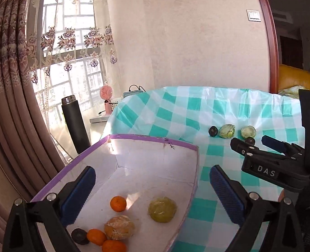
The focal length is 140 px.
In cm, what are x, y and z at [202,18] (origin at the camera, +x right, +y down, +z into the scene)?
(34.0, -76.6, 74.1)

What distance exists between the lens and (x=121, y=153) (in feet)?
1.273

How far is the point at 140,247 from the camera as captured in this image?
7.47 inches

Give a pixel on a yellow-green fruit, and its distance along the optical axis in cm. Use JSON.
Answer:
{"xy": [162, 209], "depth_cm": 24.2}

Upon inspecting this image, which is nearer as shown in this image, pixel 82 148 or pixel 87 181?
pixel 87 181

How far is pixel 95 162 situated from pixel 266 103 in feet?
2.155

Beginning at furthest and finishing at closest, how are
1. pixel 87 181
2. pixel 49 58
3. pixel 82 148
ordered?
pixel 49 58 > pixel 82 148 > pixel 87 181

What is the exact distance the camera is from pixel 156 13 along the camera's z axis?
823mm

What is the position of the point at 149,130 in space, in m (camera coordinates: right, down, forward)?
(-0.017, 0.013, 0.440)

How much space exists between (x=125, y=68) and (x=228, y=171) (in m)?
1.038

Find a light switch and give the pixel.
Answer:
(254,15)

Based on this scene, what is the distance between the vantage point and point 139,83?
1034mm

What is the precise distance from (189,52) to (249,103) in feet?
2.151

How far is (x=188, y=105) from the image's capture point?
1.936 ft

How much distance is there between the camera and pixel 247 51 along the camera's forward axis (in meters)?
0.674

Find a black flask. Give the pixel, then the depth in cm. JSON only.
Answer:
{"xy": [74, 122], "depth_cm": 42.9}

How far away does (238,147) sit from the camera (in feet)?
0.551

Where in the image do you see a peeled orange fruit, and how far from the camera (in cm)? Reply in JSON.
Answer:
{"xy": [120, 227], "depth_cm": 19.6}

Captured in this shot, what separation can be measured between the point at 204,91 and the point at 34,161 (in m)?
0.906

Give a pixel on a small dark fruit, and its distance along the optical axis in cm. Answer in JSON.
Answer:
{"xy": [80, 236], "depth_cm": 18.6}

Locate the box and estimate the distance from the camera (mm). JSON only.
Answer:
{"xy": [149, 140], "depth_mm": 338}

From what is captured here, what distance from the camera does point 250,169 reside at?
0.119 meters

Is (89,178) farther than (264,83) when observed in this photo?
No
